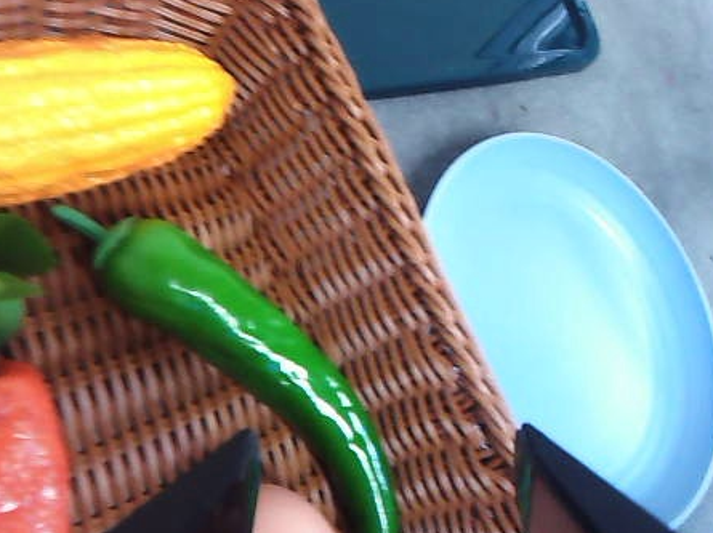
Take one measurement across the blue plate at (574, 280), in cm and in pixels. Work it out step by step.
Real size ~ 21.1 cm
Edge pixels: (503, 136), (687, 514)
Size in the image = sqrt((687 - 503)**2 + (514 - 136)**2) = 420 px
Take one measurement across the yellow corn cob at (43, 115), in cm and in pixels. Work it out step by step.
Real size ~ 4.5 cm
Edge pixels: (33, 40), (55, 193)
Size in the image = sqrt((55 - 33)**2 + (193 - 40)**2) = 155 px
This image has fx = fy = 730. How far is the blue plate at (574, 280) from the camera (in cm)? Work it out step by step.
Distance = focal length * real size / size in the image = 730 * 21.1 / 420 = 36.7 cm
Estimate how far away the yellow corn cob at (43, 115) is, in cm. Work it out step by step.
Distance = focal length * real size / size in the image = 730 * 4.5 / 155 = 21.2 cm
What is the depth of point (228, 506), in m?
0.102
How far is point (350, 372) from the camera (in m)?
0.276
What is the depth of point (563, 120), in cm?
43.9
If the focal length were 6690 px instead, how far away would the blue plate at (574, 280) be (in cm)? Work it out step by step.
Distance = focal length * real size / size in the image = 6690 * 21.1 / 420 = 336.1 cm
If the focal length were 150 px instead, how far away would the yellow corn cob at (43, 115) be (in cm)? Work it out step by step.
Distance = focal length * real size / size in the image = 150 * 4.5 / 155 = 4.4 cm
